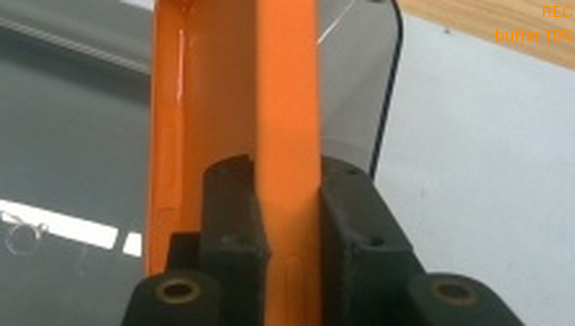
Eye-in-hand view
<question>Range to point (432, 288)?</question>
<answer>72 millimetres</answer>
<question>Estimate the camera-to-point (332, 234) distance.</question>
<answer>84 millimetres</answer>
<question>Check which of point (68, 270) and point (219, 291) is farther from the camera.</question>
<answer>Point (68, 270)</answer>
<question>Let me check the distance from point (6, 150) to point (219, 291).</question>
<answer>173 millimetres</answer>
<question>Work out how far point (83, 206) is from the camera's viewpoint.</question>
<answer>209 millimetres</answer>
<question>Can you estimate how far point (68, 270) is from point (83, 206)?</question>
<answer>25 millimetres</answer>
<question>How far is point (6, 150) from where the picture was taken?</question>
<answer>208 millimetres</answer>
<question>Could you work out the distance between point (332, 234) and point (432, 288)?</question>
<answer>17 millimetres</answer>
